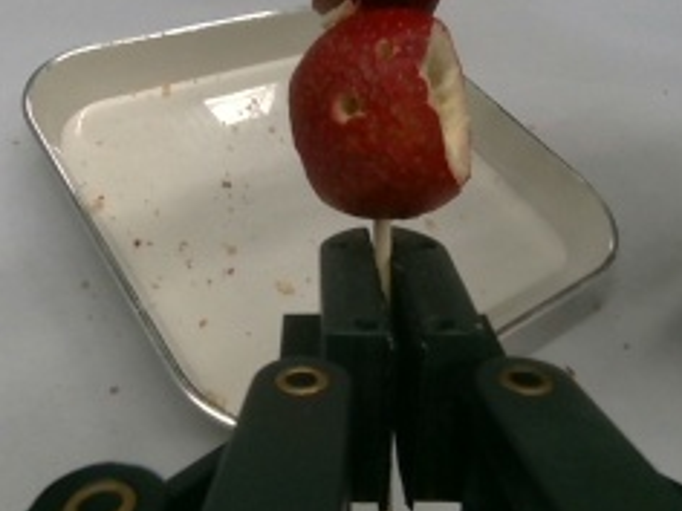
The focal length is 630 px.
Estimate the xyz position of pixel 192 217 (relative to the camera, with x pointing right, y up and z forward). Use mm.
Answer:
(-45, 11, 185)

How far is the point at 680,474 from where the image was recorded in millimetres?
172

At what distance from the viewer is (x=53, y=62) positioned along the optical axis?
191 millimetres

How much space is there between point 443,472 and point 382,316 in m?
0.019

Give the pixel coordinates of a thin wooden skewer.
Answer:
[380,238]

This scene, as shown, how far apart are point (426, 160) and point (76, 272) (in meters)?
0.126

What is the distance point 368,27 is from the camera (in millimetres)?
75

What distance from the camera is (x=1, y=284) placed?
0.526 feet

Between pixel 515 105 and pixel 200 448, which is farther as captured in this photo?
pixel 515 105

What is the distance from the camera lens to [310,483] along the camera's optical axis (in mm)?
54

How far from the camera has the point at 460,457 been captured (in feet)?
0.232

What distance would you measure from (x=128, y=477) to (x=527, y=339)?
15.0 centimetres

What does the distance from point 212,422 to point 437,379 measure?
9.4cm

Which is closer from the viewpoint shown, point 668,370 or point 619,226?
point 668,370

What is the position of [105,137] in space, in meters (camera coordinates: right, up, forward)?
(-0.077, 0.039, 0.199)

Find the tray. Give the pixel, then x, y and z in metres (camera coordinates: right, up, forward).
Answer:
[131, 102], at (-0.073, 0.053, 0.212)

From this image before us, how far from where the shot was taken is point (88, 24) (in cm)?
24.0

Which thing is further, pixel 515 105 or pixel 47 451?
pixel 515 105

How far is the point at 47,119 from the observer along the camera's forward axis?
189 mm
